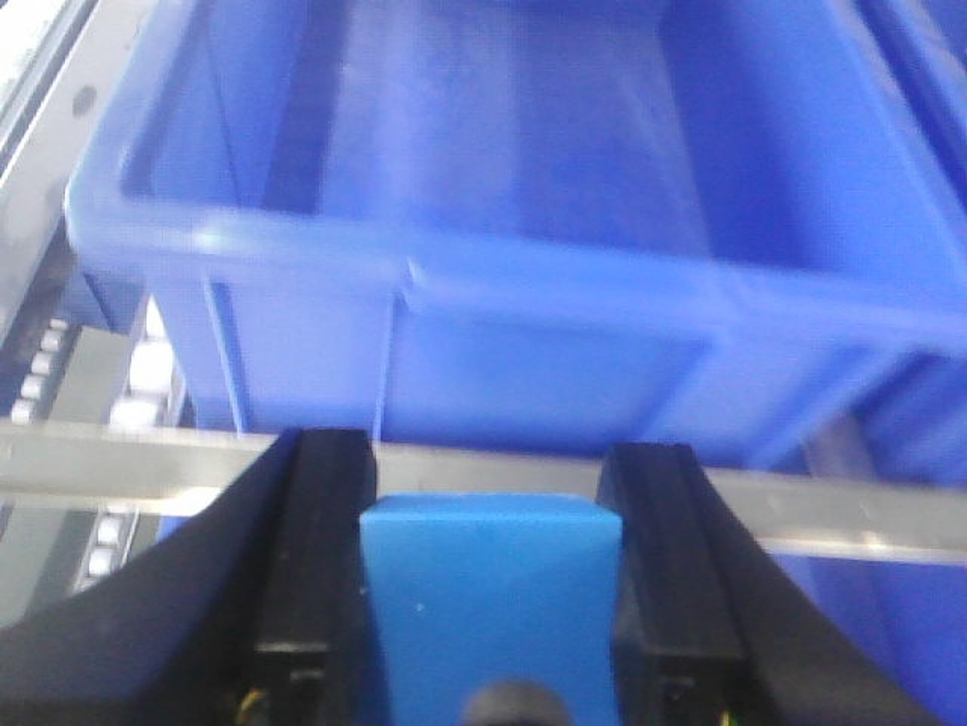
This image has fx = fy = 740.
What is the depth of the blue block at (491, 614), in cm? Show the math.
Real span ≈ 2.4 cm
Endpoints: (491, 495), (491, 682)
Span in pixels = 682 − 495 = 187 px
Distance = focal length × real span ÷ span in pixels = 740 × 2.4 ÷ 187 = 9.5 cm
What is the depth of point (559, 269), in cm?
26.4
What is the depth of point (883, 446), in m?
0.445
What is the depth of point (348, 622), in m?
0.085
